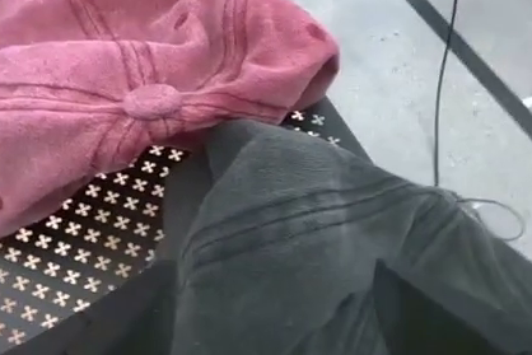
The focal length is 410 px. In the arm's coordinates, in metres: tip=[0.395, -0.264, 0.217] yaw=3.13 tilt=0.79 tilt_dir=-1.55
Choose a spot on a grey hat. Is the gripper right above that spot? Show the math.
Grey hat: at (320, 253)
Spot straight below the gripper: (274, 297)
Offset right in the image ~ 0.015 m
Offset up in the image ~ 0.013 m
Image right, in the arm's axes = (cos(yaw), sin(yaw)) = (cos(3.13), sin(3.13)) = (-1.000, 0.012)
Image up, in the arm's axes = (-sin(yaw), cos(yaw)) = (-0.012, -1.000)
Move = offset right * image right + offset up * image up = 0.015 * (-1.000, 0.012) + 0.013 * (-0.012, -1.000) = (-0.015, -0.013) m
Goal = tip + move = (0.395, -0.264) + (-0.015, -0.013) = (0.380, -0.277) m
Length of the move = sqrt((-0.015)**2 + (-0.013)**2) = 0.01985 m
Lined up (within 0.02 m)? 0.01985 < 0.02, so yes
